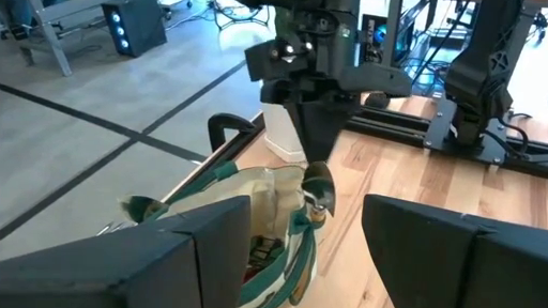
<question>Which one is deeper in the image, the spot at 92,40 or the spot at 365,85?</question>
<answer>I think the spot at 92,40.</answer>
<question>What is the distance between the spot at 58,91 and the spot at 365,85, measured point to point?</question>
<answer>It comes to 3.19 metres.</answer>
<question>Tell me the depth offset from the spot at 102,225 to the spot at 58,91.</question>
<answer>Around 1.16 metres deeper.</answer>
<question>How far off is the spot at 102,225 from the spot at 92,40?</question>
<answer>About 2.84 metres.</answer>
